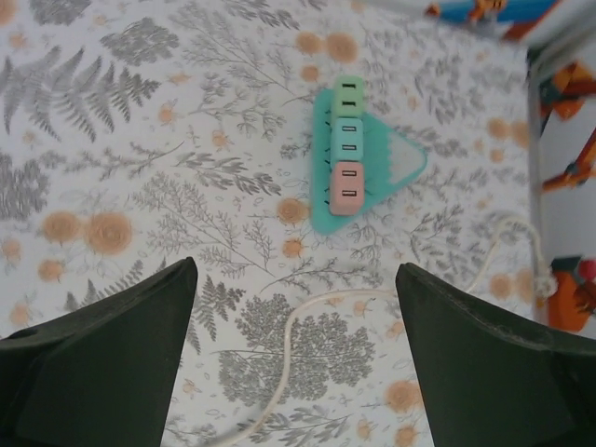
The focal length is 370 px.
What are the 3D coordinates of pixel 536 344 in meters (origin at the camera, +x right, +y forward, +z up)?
(0.043, 0.066, -0.022)

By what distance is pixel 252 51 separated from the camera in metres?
0.409

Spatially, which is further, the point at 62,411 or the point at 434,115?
the point at 434,115

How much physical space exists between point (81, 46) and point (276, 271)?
0.989ft

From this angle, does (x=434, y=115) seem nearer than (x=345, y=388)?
No

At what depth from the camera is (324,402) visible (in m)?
0.354

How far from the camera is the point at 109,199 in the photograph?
0.346 meters

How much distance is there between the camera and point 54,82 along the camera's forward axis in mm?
355

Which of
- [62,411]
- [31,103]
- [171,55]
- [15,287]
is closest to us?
[62,411]

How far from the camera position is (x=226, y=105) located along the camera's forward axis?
0.390 meters

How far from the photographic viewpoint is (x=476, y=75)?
475 mm

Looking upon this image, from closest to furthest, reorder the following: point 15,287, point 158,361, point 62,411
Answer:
point 62,411
point 158,361
point 15,287

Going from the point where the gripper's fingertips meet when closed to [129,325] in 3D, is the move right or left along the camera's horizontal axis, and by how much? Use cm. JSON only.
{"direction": "left", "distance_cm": 4.1}

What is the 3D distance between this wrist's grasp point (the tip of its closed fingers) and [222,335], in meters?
0.227

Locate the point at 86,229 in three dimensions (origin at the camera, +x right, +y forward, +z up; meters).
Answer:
(-0.198, 0.336, -0.007)

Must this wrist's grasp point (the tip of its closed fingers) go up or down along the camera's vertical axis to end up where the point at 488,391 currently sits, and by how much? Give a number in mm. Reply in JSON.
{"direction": "down", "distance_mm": 17}

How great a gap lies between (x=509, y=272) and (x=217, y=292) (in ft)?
1.105

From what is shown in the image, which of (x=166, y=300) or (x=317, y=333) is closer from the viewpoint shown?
(x=166, y=300)

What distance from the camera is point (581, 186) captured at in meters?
0.460

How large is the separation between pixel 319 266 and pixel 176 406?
0.185 m

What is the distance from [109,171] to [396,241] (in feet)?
0.994

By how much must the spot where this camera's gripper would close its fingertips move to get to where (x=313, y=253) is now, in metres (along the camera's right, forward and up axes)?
(0.016, 0.231, -0.014)

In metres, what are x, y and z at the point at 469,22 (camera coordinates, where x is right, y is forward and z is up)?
(0.237, 0.506, 0.278)

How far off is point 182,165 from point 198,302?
5.37 inches

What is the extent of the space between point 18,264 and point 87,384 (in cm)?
31.9

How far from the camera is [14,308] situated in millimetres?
312

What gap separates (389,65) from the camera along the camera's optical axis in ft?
1.467
